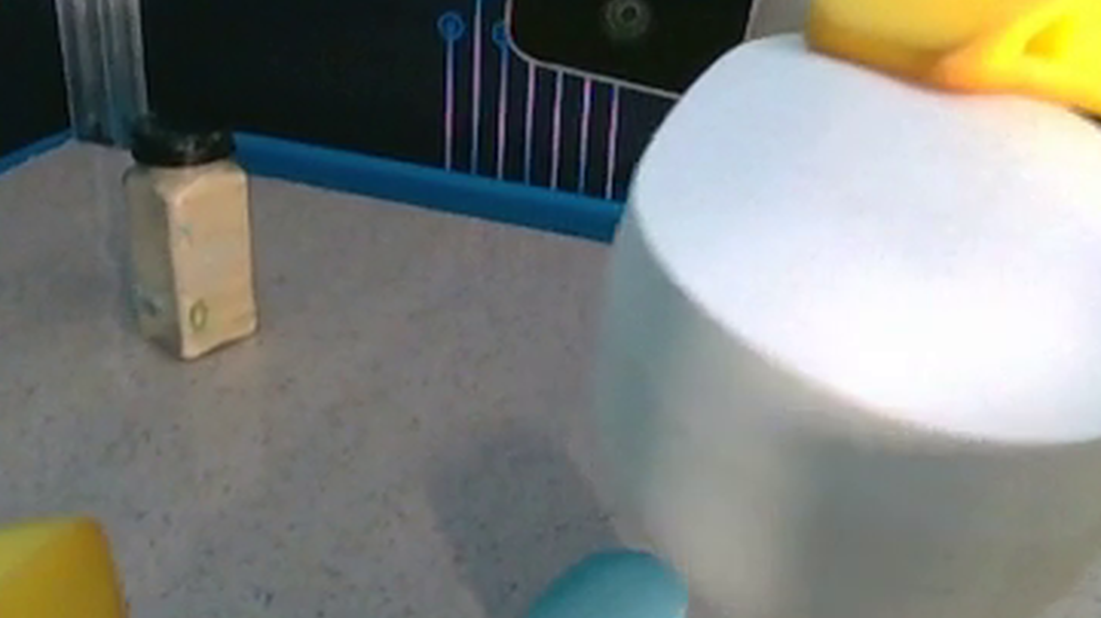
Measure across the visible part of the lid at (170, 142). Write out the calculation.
Real span ≈ 4.1 cm
Edges: (133, 142), (233, 142)
Apparent span = 233 - 133 = 100 px
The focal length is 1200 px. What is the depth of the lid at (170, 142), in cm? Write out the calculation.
Distance from the camera = focal length · real span / apparent span = 1200 · 4.1 / 100 = 49.2 cm
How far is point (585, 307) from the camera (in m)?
0.604
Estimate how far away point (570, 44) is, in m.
0.204
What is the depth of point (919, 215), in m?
0.084
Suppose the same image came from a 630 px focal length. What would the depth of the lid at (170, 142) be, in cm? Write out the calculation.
Distance from the camera = focal length · real span / apparent span = 630 · 4.1 / 100 = 25.8 cm
